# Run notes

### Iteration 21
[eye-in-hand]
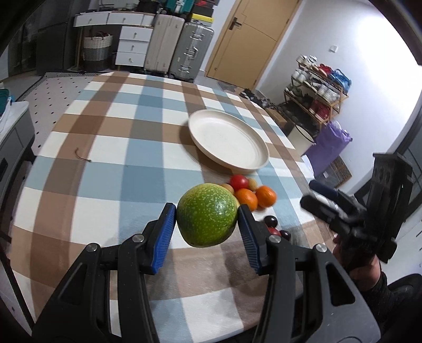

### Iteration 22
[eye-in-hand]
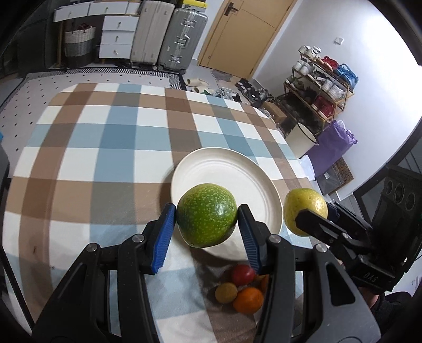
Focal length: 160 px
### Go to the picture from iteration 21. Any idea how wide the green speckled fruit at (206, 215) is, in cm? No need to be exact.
4 cm or so.

